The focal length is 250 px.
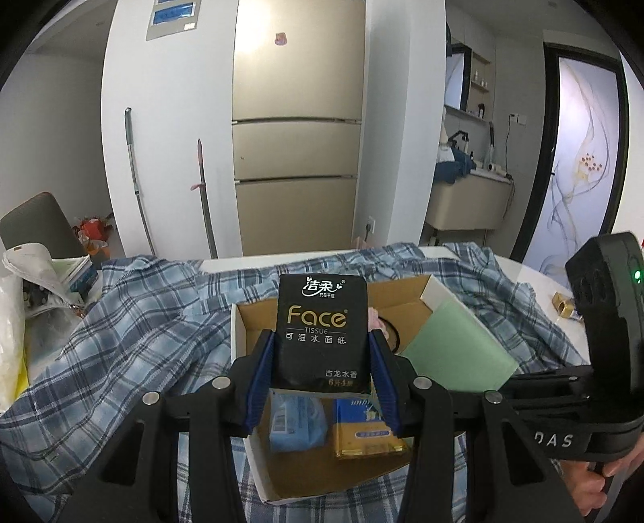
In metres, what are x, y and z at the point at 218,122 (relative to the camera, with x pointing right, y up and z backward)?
(-0.581, 0.838, -1.118)

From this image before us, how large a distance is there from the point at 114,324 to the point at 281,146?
0.868 metres

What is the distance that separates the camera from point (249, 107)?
0.750 metres

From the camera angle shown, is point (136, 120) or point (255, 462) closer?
point (255, 462)

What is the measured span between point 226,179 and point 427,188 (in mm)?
1150

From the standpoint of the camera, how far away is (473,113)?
1.397 m

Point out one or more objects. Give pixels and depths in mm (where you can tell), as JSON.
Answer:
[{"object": "yellow tissue pack", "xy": [366, 433], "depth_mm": 149}, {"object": "white table", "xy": [535, 278]}, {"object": "black Face tissue pack", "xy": [323, 326], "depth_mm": 115}, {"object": "open cardboard box", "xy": [253, 330]}, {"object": "blue plaid shirt", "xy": [121, 363], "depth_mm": 173}]

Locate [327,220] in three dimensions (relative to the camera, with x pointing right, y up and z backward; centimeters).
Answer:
(2.7, 22.9, -109.9)

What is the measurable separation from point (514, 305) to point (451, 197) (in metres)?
1.218

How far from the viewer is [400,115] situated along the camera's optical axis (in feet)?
3.308

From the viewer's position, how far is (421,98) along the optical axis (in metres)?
0.926

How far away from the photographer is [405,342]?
0.251 metres

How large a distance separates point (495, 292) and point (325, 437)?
0.961 ft

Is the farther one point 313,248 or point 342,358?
point 313,248

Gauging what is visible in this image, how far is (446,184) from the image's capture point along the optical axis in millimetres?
1224

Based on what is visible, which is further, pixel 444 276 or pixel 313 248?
pixel 313 248

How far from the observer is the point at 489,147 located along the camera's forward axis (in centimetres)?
152.1

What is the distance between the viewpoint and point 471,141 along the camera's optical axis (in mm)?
1532
